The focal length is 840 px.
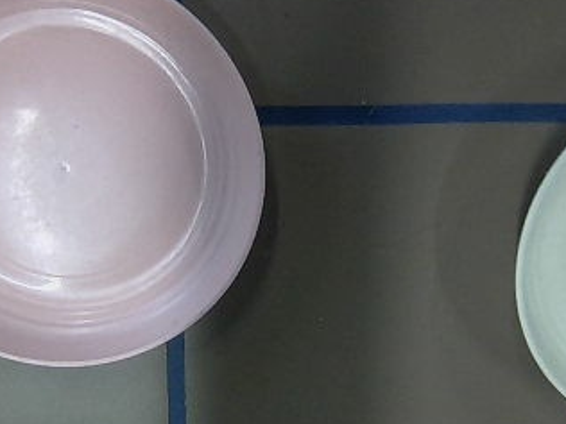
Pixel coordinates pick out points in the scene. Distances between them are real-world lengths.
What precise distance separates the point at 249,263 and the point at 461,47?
0.514ft

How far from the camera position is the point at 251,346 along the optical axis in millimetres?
470

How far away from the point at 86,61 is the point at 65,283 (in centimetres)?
11.8

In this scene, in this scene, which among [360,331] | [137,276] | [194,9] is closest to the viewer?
[194,9]

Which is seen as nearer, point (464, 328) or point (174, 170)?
point (174, 170)

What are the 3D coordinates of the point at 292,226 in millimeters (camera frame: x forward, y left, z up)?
(452, -5, -8)

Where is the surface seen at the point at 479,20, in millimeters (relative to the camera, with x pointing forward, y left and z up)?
(430, -97, 95)

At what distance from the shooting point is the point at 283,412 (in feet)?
1.585

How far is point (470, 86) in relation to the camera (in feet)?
1.442

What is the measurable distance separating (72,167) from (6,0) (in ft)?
0.286

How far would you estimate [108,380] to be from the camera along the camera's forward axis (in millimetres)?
468

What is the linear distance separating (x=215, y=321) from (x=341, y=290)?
0.071 metres

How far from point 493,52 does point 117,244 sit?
217mm

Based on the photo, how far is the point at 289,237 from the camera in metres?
0.453

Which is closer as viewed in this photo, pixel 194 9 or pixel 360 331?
pixel 194 9

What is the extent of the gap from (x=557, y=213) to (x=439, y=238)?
0.062 m

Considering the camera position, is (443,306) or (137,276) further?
(443,306)

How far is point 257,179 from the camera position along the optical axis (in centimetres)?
43.1

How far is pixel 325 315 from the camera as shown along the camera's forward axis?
0.468 m

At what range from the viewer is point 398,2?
423 millimetres

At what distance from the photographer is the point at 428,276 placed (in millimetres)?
468

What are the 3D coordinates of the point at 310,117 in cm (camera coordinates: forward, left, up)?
(43.7, -1.4, 4.9)

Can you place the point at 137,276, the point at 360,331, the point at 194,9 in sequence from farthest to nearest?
the point at 360,331
the point at 137,276
the point at 194,9
